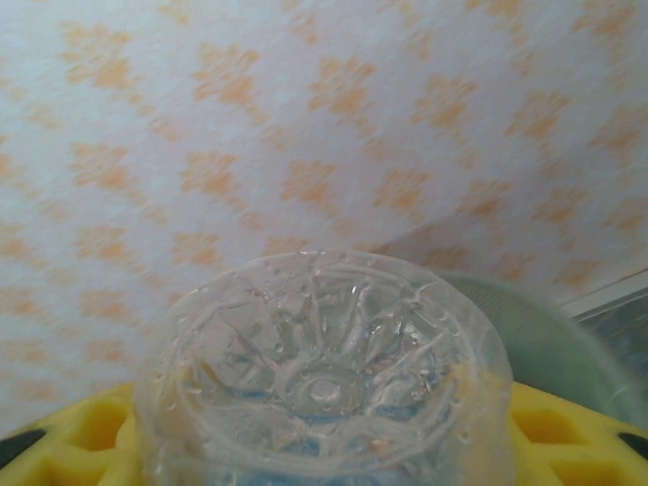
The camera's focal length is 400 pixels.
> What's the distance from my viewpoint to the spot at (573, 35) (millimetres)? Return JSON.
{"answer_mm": 322}
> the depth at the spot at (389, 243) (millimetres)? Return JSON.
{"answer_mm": 447}
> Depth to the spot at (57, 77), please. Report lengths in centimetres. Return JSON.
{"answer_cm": 30.1}
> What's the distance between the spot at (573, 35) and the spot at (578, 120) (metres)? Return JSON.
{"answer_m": 0.083}
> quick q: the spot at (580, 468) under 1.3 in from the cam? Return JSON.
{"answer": false}
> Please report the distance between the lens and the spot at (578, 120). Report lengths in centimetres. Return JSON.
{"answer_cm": 37.3}
